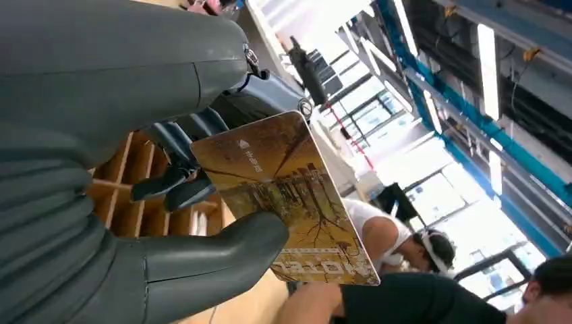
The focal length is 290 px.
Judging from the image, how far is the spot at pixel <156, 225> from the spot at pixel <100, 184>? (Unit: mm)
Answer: About 68 mm.
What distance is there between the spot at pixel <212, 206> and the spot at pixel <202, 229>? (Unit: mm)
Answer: About 25 mm.
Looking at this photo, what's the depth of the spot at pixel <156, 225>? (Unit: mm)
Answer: About 288 mm.
